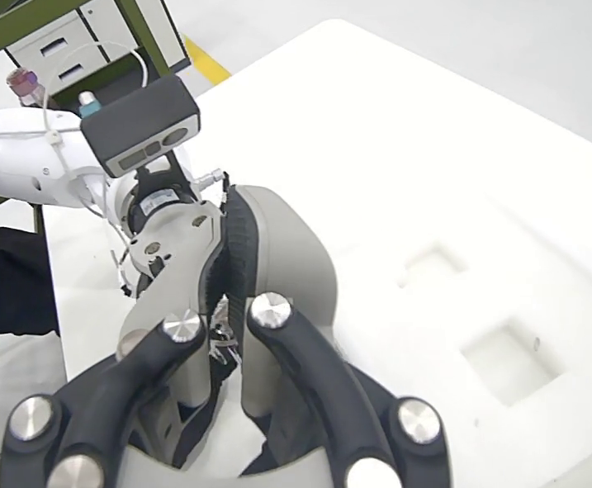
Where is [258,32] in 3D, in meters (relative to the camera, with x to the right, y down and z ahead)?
(-0.207, -1.137, 2.035)

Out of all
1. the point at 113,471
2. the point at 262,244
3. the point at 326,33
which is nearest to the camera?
the point at 113,471

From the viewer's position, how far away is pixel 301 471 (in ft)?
0.210

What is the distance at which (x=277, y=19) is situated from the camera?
2.074 meters

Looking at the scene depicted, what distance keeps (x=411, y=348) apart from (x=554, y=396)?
0.317ft

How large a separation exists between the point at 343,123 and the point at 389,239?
0.214 m

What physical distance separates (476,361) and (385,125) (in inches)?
11.79

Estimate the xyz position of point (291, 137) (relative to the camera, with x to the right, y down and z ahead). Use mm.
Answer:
(-10, -144, 533)

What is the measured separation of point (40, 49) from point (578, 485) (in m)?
2.130

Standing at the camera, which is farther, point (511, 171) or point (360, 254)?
point (511, 171)

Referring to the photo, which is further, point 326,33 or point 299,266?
point 326,33

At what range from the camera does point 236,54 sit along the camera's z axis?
1.962 metres

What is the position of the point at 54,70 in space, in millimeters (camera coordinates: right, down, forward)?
(-1126, -804, 1636)

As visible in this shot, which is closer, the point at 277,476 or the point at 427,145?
the point at 277,476

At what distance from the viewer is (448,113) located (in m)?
0.488

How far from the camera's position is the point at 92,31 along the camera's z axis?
164.1 cm

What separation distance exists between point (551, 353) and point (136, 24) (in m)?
1.024

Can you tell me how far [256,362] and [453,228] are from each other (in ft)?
1.061

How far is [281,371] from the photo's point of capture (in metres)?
0.086

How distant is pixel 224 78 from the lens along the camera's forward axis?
1862 mm

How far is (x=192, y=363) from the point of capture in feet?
0.264

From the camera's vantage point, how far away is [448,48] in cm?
158.2

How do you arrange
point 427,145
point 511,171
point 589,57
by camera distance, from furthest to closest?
point 589,57 > point 427,145 > point 511,171
